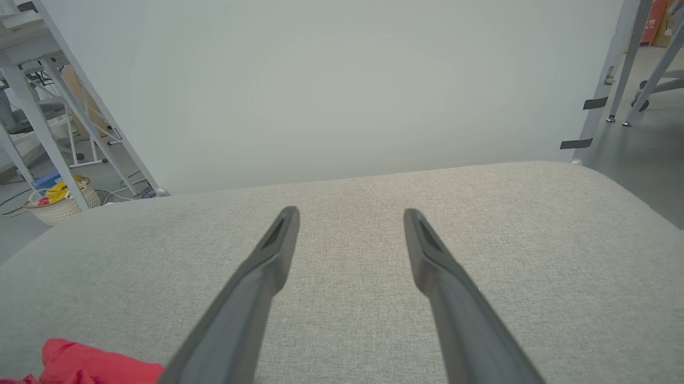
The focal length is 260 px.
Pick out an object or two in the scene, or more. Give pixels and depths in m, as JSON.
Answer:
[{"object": "garment", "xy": [85, 365], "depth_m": 0.213}]

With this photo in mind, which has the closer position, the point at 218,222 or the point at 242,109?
the point at 218,222

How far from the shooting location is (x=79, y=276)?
1.188ft

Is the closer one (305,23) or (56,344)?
(56,344)

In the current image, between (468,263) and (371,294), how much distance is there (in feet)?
0.355

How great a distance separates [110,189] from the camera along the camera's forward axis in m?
1.572

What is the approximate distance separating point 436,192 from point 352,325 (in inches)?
9.23

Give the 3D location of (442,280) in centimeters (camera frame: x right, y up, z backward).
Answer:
(2.8, -2.5, -7.3)

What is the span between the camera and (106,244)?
41.7 centimetres

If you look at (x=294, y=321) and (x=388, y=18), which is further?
(x=388, y=18)

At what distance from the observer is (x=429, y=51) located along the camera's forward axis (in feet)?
1.678

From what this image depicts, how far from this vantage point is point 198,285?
0.309 m

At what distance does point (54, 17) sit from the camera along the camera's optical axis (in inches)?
22.07

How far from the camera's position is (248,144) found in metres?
0.700

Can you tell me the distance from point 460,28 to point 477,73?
95 millimetres

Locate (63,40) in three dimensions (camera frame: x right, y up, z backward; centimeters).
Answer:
(-67.2, 36.2, -59.2)

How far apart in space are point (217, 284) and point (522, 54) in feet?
2.119

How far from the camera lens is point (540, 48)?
1.578 ft
